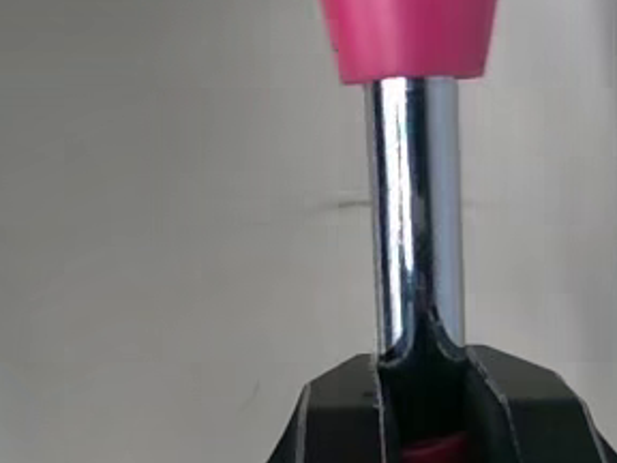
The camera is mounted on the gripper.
How far into the scene is pixel (215, 208), counting from the camera?
A: 16.1 cm
B: 7.4 cm
C: 3.4 cm
Answer: A
Now determine: pixel (433, 48) or pixel (170, 333), which is farther from the camera?
A: pixel (170, 333)
B: pixel (433, 48)
Answer: A
Pixel (412, 204) closer than 5 cm to the lens?
A: Yes
B: No
Answer: B
What's the camera's distance to pixel (510, 384)?
A: 5.1 cm
B: 8.2 cm
C: 3.2 cm
Answer: B
